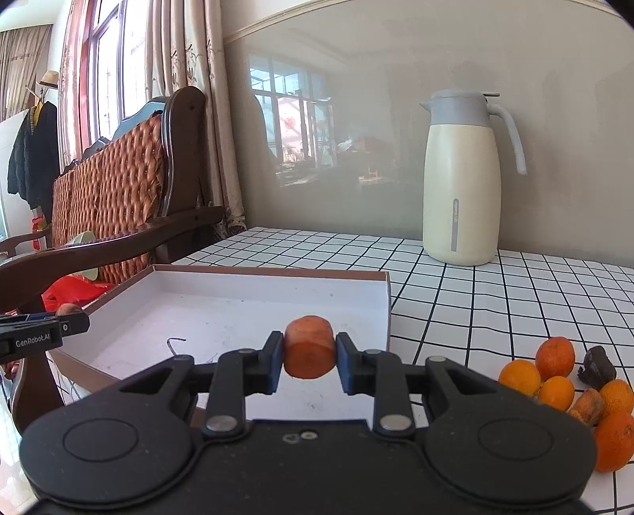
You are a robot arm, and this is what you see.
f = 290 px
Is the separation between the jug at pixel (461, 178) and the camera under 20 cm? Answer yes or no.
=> No
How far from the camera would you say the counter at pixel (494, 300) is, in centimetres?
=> 32
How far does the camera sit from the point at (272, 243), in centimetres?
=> 60
